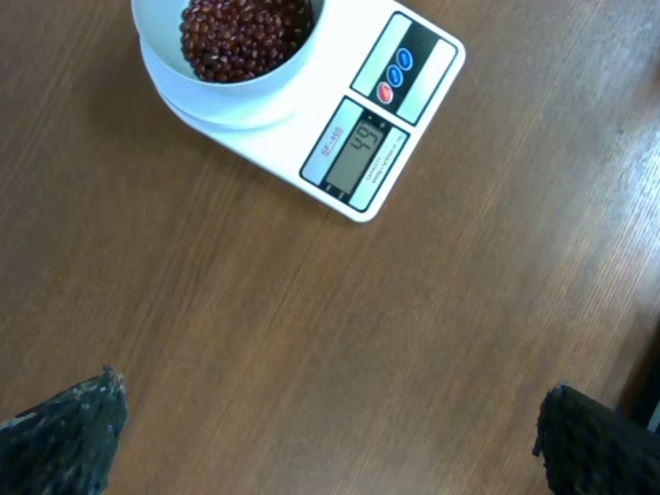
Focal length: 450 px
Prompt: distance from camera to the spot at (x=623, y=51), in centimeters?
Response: roughly 33.0 centimetres

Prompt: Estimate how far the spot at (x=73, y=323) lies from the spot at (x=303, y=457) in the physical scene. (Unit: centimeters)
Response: roughly 20.4 centimetres

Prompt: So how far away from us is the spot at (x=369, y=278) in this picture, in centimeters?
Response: roughly 33.2 centimetres

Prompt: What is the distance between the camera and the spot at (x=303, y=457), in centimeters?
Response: roughly 32.6 centimetres

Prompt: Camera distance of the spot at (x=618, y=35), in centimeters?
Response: roughly 33.1 centimetres

